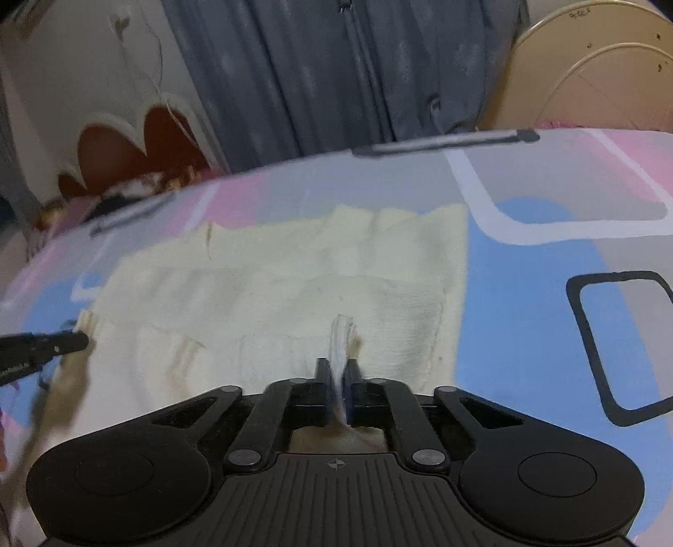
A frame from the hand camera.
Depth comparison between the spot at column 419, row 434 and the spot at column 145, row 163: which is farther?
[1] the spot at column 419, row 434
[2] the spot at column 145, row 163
2
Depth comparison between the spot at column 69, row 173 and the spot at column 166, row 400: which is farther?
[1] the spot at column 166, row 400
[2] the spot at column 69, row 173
2
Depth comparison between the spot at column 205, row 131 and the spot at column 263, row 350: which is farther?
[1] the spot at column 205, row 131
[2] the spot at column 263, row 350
1
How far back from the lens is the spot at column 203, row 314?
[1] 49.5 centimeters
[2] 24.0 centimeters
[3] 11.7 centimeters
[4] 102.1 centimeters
2
